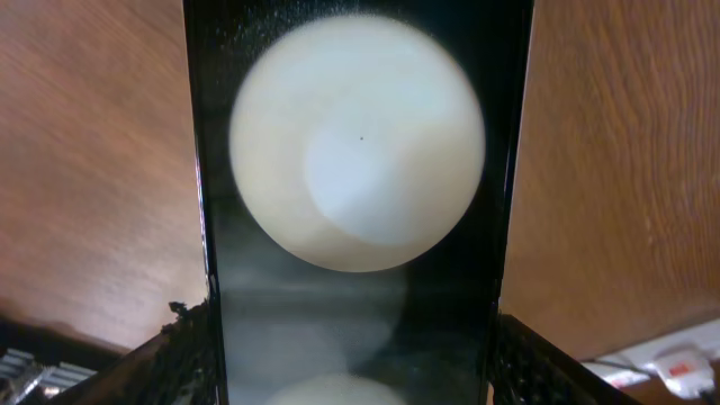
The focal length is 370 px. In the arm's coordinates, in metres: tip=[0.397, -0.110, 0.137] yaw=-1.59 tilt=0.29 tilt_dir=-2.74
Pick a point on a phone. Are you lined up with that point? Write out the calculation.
Phone: pixel (374, 336)
Where the gripper would land: (356, 332)
Error right in the image ≈ 0.004 m
Error up in the image ≈ 0.005 m
Image right, in the arm's axes = (cos(yaw), sin(yaw)) = (cos(-1.59), sin(-1.59)) = (-0.019, -1.000)
Image up, in the arm's axes = (-sin(yaw), cos(yaw)) = (1.000, -0.019)
Move = error right × image right + error up × image up = 0.004 × (-0.019, -1.000) + 0.005 × (1.000, -0.019) = (0.005, -0.004) m
Target = tip + move = (0.397, -0.110) + (0.005, -0.004) = (0.402, -0.114) m
Distance to move = √(0.005² + (-0.004)²) = 0.006 m
Lined up (within 0.02 m)? 0.006 < 0.02, so yes
